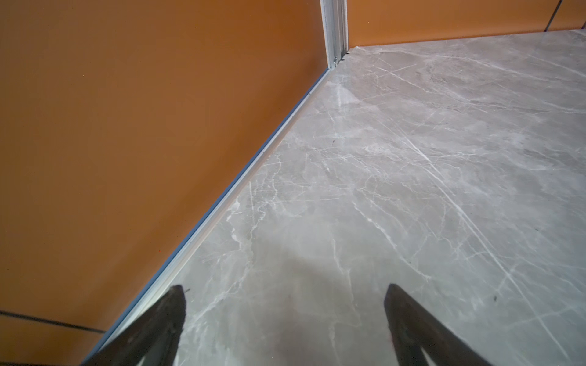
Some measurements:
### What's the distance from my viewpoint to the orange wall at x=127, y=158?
21.0cm

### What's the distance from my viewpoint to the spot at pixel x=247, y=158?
33.9cm

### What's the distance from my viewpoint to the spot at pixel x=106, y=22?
17.3cm

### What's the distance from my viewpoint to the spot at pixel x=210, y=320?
17.7cm

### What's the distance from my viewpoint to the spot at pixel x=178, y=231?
27.7cm

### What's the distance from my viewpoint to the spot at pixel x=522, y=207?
16.4cm

